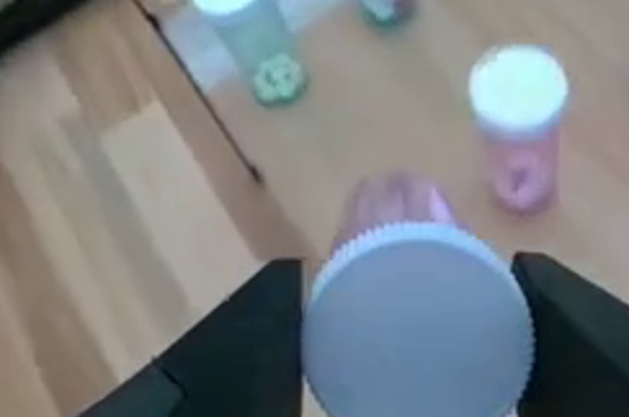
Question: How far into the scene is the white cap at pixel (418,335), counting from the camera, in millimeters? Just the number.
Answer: 92

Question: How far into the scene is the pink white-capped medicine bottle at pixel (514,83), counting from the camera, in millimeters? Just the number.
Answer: 225

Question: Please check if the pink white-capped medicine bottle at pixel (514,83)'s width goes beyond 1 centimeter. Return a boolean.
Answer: true

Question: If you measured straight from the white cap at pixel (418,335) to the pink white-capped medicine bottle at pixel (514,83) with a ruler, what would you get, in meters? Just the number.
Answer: 0.144

